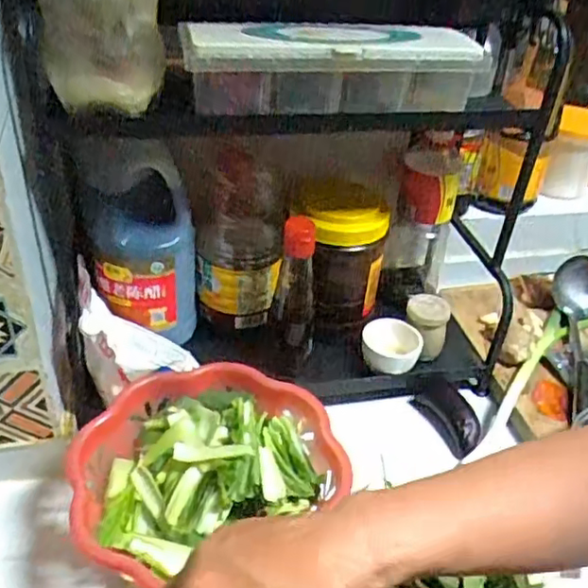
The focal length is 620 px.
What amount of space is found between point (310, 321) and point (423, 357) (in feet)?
0.492

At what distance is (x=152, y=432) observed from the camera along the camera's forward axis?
2.045 feet

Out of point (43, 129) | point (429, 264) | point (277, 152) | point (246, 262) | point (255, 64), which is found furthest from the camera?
point (429, 264)

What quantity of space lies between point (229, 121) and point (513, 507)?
1.379ft

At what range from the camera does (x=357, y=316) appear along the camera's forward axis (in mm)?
810

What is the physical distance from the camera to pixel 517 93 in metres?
0.709

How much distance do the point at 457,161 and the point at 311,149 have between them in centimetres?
27.2

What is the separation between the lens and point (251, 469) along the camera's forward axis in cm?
58.2

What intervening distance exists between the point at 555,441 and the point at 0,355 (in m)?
0.469

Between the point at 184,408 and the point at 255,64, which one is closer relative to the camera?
the point at 255,64

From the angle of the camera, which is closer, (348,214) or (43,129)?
(43,129)

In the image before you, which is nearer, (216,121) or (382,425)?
(216,121)

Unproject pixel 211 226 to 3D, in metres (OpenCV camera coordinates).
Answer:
(-0.093, -0.076, 0.699)

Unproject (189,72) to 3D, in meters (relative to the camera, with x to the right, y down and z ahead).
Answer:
(-0.089, -0.189, 0.529)

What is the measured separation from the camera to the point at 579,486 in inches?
12.59

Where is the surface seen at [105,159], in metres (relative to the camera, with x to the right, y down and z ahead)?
(-0.193, -0.138, 0.634)

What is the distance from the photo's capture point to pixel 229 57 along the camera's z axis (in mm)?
522

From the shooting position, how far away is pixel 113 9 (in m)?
0.488

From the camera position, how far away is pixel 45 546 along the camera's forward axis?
1.982ft

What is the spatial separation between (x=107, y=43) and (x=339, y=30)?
0.214 meters

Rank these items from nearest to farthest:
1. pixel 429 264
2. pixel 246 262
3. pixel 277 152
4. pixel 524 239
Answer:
pixel 277 152
pixel 246 262
pixel 429 264
pixel 524 239

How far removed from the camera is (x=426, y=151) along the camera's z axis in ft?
2.515

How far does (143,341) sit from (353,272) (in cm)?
27.0
